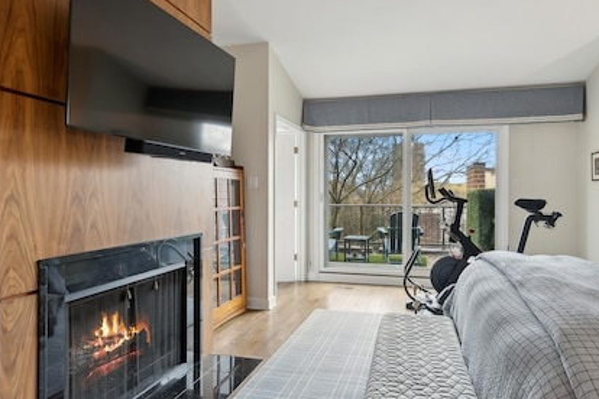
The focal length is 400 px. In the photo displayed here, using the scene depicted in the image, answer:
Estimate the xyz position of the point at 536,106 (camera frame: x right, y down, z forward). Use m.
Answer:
(2.51, -0.99, 3.98)

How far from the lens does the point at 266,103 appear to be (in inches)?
148

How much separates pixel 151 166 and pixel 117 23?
693 millimetres

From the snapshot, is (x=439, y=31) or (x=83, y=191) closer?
(x=83, y=191)

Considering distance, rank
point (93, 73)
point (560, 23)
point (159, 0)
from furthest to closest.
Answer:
point (560, 23) → point (159, 0) → point (93, 73)

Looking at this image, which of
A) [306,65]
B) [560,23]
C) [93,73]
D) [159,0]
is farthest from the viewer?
[306,65]

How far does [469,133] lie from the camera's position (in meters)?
4.43

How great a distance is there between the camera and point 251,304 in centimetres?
378

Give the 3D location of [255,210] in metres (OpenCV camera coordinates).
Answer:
(-0.39, 0.10, 3.77)

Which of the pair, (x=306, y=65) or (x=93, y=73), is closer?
(x=93, y=73)

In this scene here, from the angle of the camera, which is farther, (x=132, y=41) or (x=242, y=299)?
(x=242, y=299)

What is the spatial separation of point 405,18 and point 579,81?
7.06 ft

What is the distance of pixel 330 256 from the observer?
16.4 ft

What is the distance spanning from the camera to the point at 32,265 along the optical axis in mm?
1498

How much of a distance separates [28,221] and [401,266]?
155 inches

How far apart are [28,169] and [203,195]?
1107 mm

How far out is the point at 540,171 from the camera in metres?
4.14

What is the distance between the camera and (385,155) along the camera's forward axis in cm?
476

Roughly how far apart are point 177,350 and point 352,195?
3032 millimetres

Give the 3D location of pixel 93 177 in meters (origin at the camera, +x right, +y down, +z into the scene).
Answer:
(-0.85, -0.09, 1.76)

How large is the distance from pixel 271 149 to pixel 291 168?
105 centimetres

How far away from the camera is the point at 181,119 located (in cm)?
205

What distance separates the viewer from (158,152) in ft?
6.34
